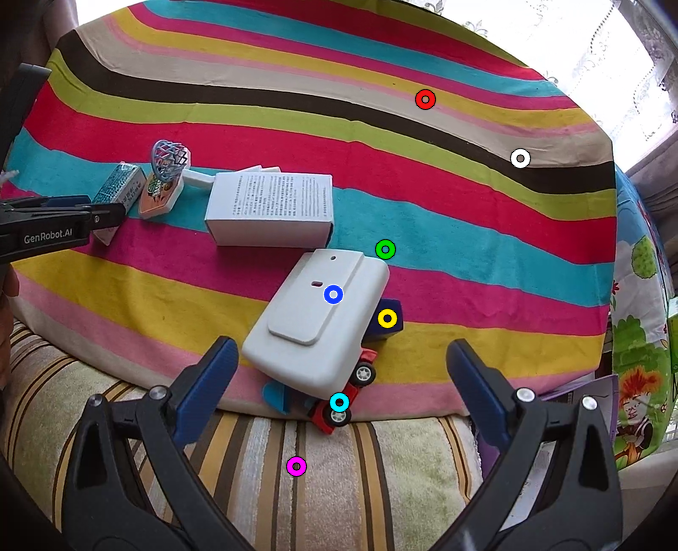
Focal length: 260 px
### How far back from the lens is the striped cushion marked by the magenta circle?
Depth: 10.7 cm.

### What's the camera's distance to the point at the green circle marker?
Roughly 20.5 cm from the viewpoint.

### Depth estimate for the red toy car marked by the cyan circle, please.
The depth is 12.1 cm.

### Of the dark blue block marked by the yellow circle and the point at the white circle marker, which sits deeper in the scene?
It's the point at the white circle marker.

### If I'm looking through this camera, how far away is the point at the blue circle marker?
Maybe 13.6 cm.

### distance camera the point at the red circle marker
I'd say 33.6 cm.

